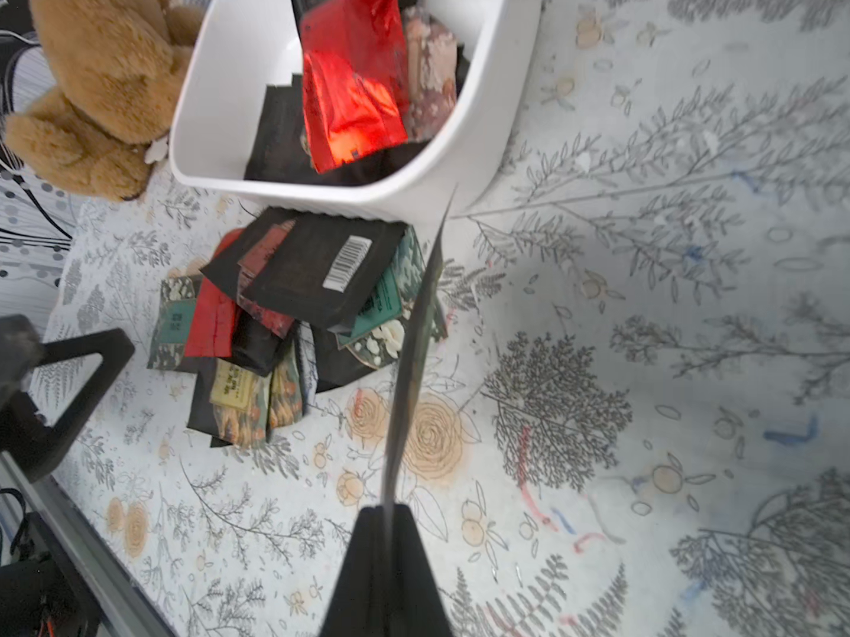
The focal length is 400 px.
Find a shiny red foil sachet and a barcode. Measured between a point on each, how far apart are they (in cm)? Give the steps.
Shiny red foil sachet: at (355, 65), depth: about 19.1 cm
Barcode: at (351, 254), depth: about 23.1 cm
Gap in the image plane: about 8.0 cm
Depth gap = 23.1 - 19.1 = 4.0 cm
Straight-line distance = sqrt(gap in the image plane^2 + depth gap^2) = sqrt(8.0^2 + 4.0^2) = 8.9 cm
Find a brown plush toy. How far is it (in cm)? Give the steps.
Location: (79, 158)
Opposite edges: (55, 185), (94, 124)
Span in pixels = sqrt((94 - 55)^2 + (185 - 124)^2) = 72 px
Physical span: about 7.7 cm
Distance = focal length * physical span / span in pixels = 400 * 7.7 / 72 = 42.8 cm
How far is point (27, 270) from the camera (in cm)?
59.0
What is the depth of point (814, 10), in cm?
14.7
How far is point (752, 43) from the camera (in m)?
0.156
